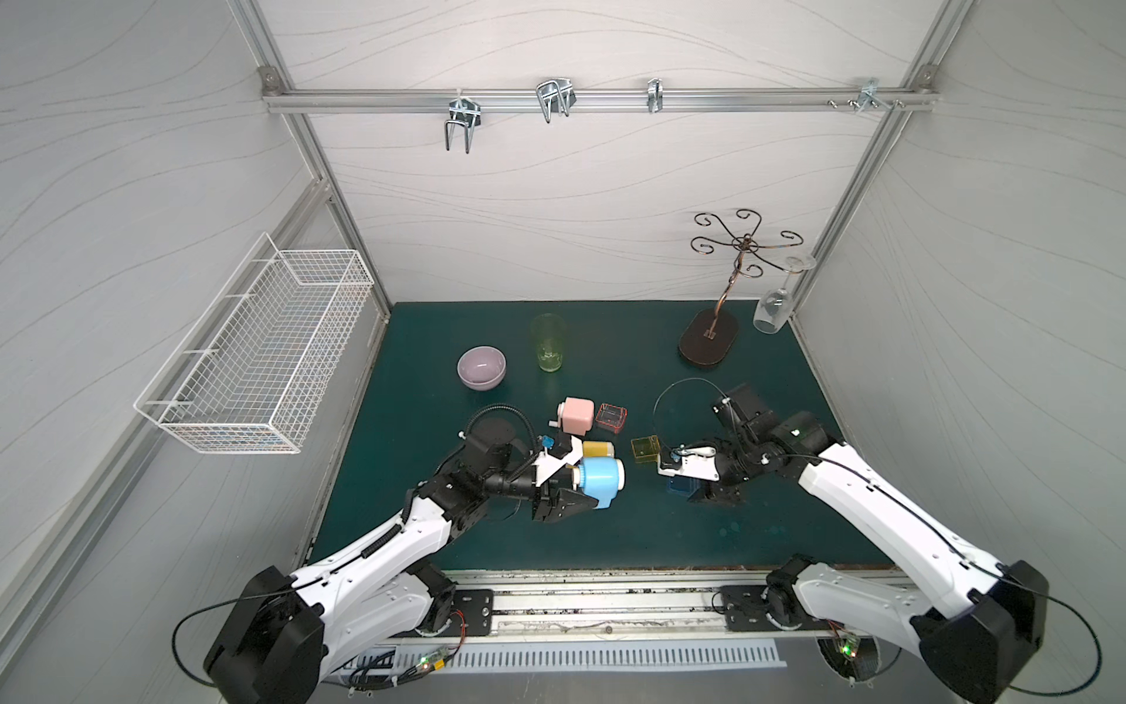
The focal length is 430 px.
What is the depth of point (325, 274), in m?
0.819
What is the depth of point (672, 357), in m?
1.158
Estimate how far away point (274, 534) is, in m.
0.792
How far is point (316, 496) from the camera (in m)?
0.934
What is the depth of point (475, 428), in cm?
61.3
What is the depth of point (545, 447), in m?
0.643
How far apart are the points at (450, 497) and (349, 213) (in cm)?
77.4
